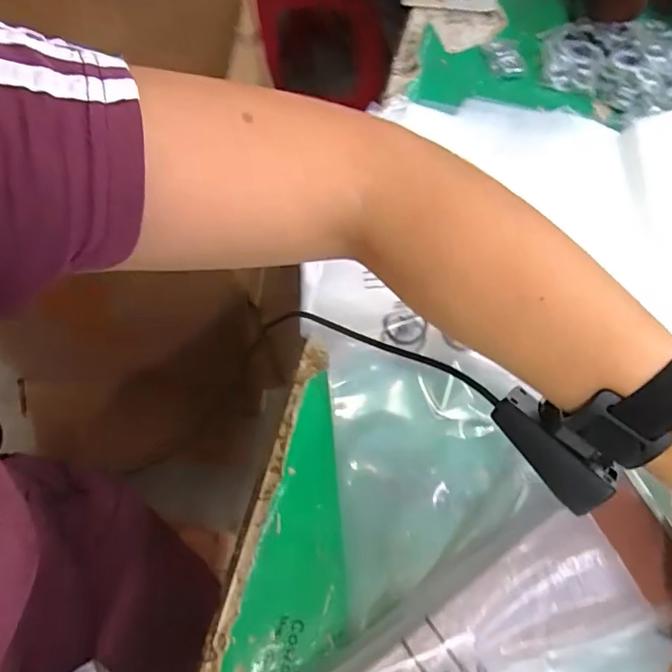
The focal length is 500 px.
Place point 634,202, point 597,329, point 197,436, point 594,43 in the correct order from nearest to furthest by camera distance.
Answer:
point 597,329
point 634,202
point 594,43
point 197,436

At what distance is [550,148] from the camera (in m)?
0.485

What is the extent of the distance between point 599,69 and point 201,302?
1.736 ft

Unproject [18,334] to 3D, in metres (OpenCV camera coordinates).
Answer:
(-0.420, -0.003, 0.682)

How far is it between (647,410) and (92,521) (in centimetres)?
41.3

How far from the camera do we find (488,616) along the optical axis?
259mm

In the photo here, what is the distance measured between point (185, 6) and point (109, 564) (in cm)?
67.1

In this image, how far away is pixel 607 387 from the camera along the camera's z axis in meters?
0.212

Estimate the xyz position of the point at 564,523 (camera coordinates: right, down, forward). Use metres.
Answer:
(0.128, 0.104, 0.278)

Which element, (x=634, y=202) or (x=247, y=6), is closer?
(x=634, y=202)

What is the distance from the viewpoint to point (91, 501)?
436 mm

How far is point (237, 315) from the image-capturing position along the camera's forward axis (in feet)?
2.052

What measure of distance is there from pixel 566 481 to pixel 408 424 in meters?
0.123

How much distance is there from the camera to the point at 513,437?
0.904 feet

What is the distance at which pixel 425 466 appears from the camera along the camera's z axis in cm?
34.9

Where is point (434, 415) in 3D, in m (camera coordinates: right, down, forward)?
(0.072, 0.058, 0.365)

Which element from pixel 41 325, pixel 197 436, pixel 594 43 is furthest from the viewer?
pixel 197 436

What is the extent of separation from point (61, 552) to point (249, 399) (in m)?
0.442

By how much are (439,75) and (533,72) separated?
10.9 centimetres

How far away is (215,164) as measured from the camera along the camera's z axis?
20.4cm

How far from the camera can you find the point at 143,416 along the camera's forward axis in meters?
0.843

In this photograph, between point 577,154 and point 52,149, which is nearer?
point 52,149

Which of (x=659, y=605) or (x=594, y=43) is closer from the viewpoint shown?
(x=659, y=605)
